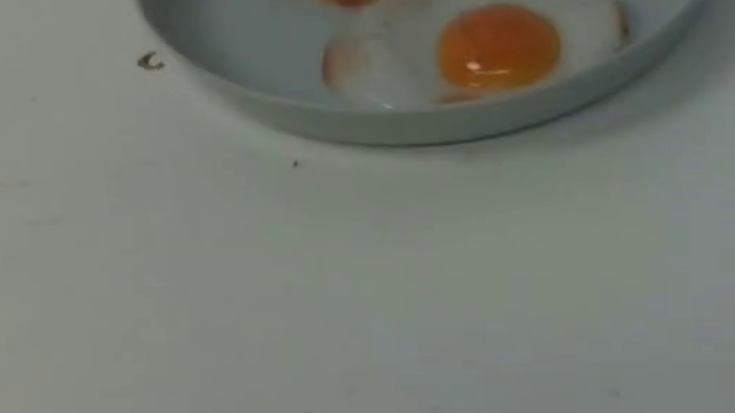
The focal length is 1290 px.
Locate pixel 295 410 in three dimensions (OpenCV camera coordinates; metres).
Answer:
(-0.017, 0.047, 0.302)

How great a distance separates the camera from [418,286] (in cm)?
32.4

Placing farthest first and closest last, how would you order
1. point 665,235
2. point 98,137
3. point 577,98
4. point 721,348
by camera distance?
point 98,137 > point 577,98 > point 665,235 > point 721,348

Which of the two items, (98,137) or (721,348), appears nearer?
(721,348)

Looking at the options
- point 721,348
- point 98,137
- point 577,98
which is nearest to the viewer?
point 721,348

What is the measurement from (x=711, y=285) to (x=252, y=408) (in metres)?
0.114

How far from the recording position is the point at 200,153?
37.6cm

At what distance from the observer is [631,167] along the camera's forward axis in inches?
13.57

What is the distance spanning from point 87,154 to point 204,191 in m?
0.041

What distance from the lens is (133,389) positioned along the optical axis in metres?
0.314

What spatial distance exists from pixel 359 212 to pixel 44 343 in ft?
0.280

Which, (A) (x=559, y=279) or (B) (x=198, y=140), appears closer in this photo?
(A) (x=559, y=279)

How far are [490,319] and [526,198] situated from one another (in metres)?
0.043

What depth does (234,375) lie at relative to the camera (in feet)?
1.027

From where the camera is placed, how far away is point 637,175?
0.341 meters

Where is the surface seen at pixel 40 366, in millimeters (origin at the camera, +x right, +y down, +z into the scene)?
(-79, 39, 324)

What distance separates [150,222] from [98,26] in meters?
0.101

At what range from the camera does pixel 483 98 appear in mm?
346

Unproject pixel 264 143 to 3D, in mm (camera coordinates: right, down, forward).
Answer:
(-29, -18, 375)

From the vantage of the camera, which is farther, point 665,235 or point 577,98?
point 577,98

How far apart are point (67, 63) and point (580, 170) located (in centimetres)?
17.0

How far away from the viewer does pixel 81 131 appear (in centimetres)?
39.1

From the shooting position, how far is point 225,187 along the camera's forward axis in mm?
363
